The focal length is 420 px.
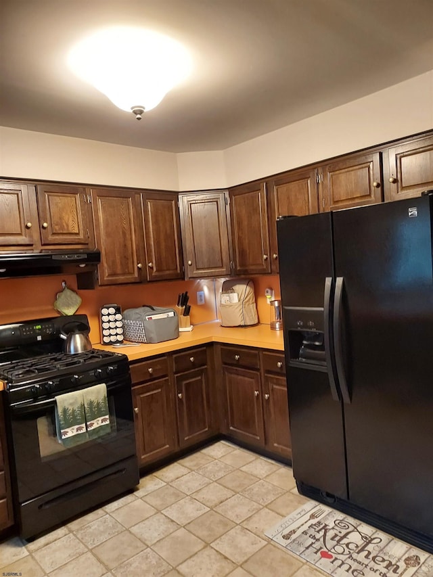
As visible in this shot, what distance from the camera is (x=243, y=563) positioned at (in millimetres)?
2018

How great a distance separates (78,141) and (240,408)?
7.46 feet

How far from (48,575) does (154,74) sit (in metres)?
2.45

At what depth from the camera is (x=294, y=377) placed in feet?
8.17

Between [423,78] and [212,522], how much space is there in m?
2.75

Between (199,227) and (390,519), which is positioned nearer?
(390,519)

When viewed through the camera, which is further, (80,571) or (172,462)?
(172,462)

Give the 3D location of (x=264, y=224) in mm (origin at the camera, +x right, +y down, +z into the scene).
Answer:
(369, -491, 3209)

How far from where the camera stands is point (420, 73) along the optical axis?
7.50 ft

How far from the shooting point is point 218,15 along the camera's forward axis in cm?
160

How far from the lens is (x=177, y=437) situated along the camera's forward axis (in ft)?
10.0

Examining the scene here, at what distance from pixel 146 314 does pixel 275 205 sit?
1.26 m

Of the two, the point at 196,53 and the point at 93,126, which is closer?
the point at 196,53

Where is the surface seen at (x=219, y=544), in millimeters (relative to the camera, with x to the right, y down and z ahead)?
(16, 1336, 2164)

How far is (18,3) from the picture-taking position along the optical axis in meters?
1.45

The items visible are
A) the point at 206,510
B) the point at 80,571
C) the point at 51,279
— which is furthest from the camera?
the point at 51,279

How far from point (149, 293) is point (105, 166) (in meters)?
1.12

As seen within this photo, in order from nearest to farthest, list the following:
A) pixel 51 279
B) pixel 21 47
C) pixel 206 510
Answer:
pixel 21 47
pixel 206 510
pixel 51 279

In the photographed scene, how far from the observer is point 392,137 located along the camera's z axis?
2.46 m

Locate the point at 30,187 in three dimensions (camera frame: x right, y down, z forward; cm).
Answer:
(-121, -66, 269)

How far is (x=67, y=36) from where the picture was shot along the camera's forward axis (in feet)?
5.45

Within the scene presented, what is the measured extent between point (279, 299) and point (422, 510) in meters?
1.86

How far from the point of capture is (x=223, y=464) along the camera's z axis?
3.02 meters
